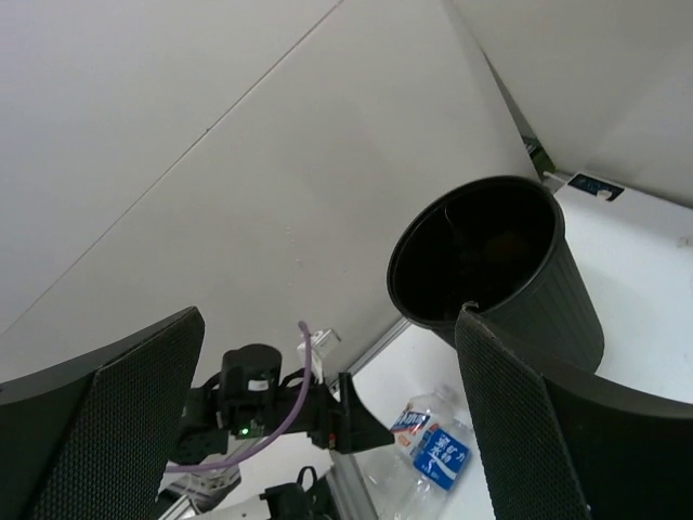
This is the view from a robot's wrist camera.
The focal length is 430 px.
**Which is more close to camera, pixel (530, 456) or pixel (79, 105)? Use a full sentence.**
Looking at pixel (530, 456) and pixel (79, 105), the camera sits closer to pixel (530, 456).

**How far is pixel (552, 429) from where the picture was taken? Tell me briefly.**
The distance between the lens and pixel (552, 429) is 7.9cm.

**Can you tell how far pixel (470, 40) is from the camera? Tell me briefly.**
The image puts pixel (470, 40) at a depth of 74.1cm.

